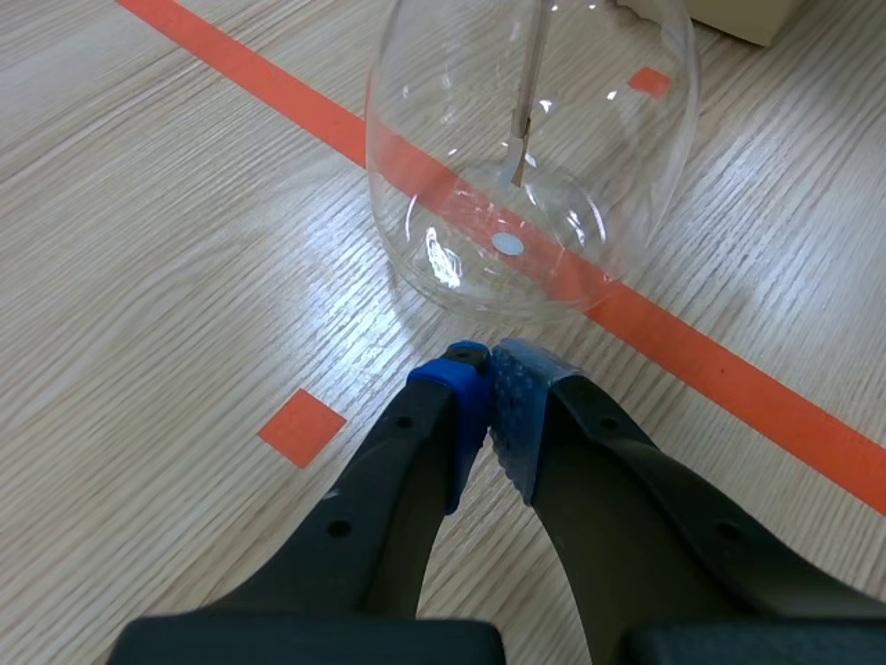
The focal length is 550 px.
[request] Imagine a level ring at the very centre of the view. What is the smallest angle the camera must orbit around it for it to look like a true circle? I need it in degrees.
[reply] 28°
